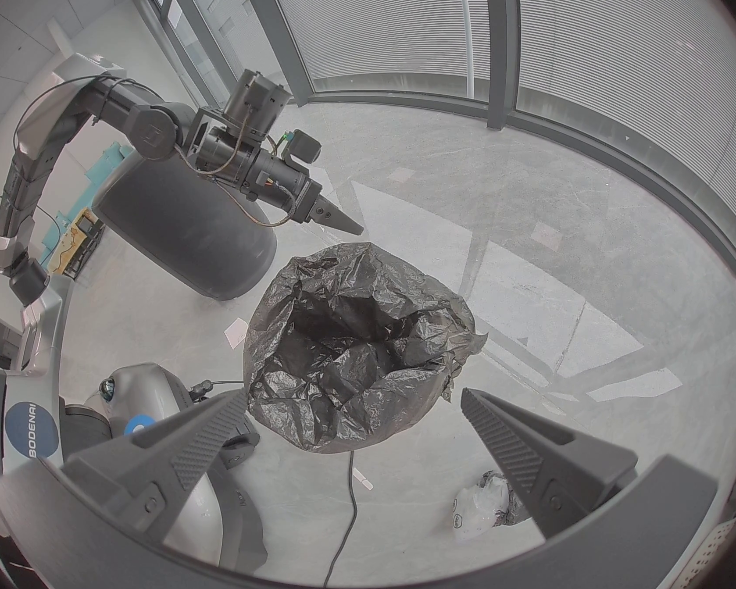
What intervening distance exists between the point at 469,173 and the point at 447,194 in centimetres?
13.6

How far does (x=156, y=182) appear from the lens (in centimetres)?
28.5

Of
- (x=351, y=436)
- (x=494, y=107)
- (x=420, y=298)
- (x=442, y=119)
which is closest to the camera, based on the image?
(x=351, y=436)

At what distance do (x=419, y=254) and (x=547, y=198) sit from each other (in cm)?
44.5

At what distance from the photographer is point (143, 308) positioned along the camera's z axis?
0.73m

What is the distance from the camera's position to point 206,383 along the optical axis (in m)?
0.40

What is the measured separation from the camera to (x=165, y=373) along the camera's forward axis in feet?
0.99

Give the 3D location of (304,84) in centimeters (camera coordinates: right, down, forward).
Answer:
(-46.2, -161.5, 130.1)

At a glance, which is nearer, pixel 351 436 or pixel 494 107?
pixel 351 436

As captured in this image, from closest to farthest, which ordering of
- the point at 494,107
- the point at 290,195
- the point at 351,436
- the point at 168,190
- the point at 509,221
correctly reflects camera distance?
the point at 351,436 < the point at 290,195 < the point at 168,190 < the point at 509,221 < the point at 494,107

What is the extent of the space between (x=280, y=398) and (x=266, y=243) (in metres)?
0.51

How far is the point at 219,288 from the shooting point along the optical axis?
54.8 centimetres

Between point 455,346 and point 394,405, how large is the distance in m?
0.08

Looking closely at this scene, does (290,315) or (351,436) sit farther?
(290,315)

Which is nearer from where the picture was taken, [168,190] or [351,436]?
[351,436]

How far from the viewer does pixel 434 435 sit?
373 mm

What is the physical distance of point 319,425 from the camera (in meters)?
0.20

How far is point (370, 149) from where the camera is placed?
0.83 m

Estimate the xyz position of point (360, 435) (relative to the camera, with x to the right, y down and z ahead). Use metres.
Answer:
(-0.005, 0.123, 0.182)

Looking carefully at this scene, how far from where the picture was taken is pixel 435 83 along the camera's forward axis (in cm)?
83.6

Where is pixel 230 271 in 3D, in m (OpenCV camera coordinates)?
(-0.353, -0.057, 0.522)

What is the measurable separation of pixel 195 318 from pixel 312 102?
1.75 m

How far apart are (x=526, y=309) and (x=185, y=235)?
74.6 centimetres
